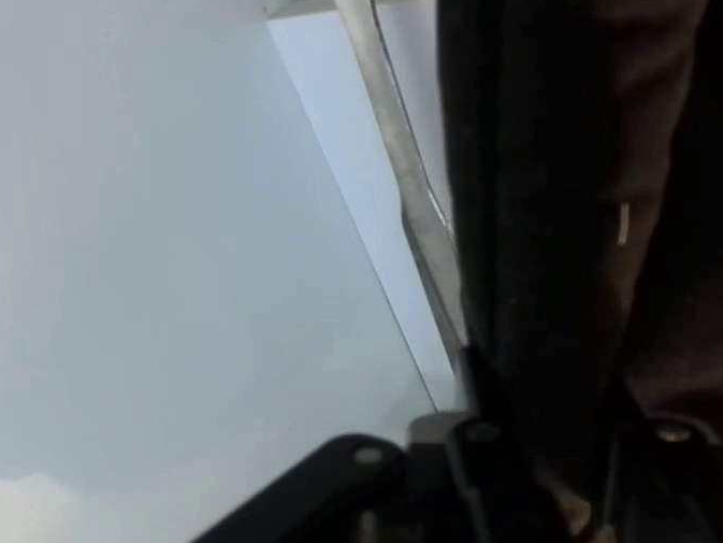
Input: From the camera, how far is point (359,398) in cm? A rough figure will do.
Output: 41 cm
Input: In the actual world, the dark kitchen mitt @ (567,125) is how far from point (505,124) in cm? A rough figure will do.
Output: 1 cm
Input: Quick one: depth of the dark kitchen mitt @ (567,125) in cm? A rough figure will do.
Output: 13 cm
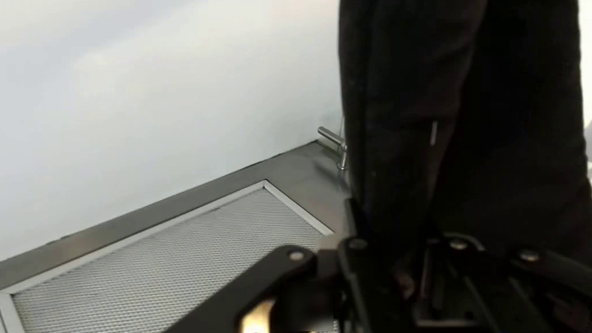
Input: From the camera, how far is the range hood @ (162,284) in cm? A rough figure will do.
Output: 35 cm
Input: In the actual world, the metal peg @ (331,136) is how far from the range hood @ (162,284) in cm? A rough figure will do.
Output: 25 cm
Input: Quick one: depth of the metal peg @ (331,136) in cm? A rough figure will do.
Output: 50 cm
